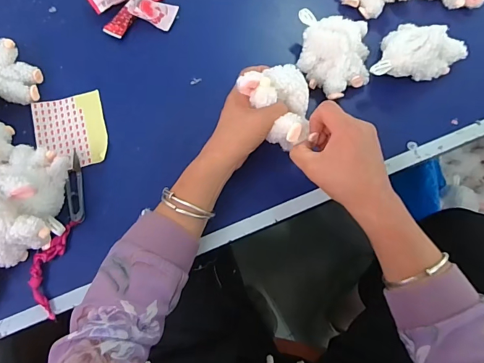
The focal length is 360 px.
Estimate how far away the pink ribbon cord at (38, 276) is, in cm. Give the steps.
Opposite edges: (71, 221), (48, 318)
Actual size ≈ 12.4 cm
Size in pixels = √((71 − 48)² + (318 − 221)²) = 100 px
Distance = focal length × actual size ÷ size in pixels = 360 × 12.4 ÷ 100 = 44.6 cm
